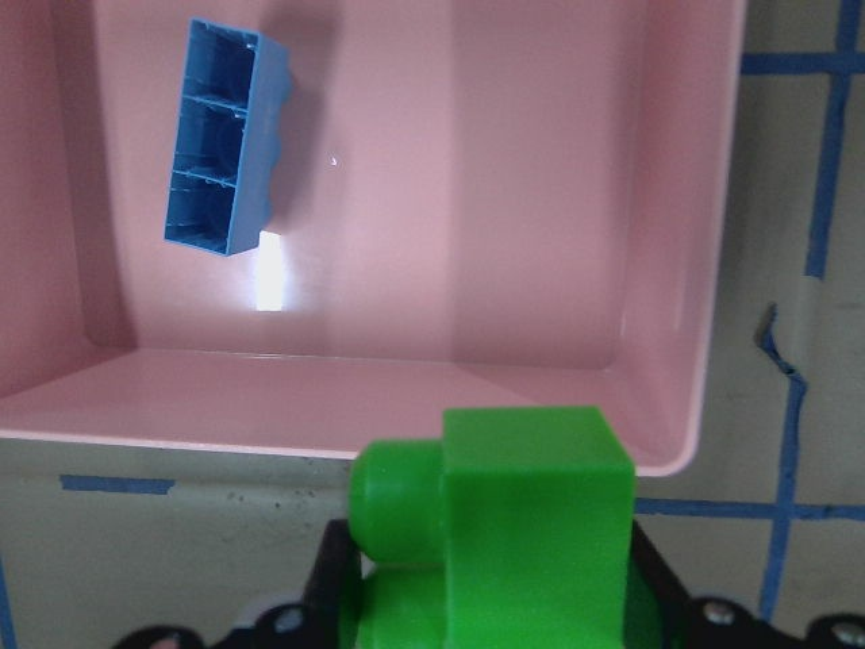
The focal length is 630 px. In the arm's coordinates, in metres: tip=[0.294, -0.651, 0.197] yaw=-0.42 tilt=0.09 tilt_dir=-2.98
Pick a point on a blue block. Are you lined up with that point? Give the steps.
Blue block: pixel (235, 77)
Where the gripper would land: (481, 550)
Offset right in the image ≈ -0.115 m
Offset up in the image ≈ 0.151 m
Image right, in the arm's axes = (cos(yaw), sin(yaw)) = (cos(-0.42), sin(-0.42)) = (0.913, -0.408)
Image up, in the arm's axes = (-sin(yaw), cos(yaw)) = (0.408, 0.913)
Move = offset right × image right + offset up × image up = -0.115 × (0.913, -0.408) + 0.151 × (0.408, 0.913) = (-0.043, 0.185) m
Goal = tip + move = (0.294, -0.651) + (-0.043, 0.185) = (0.251, -0.466) m
Distance to move = √((-0.043)² + 0.185²) = 0.190 m
Lined up (within 0.02 m)? 0.190 ≥ 0.02, so no
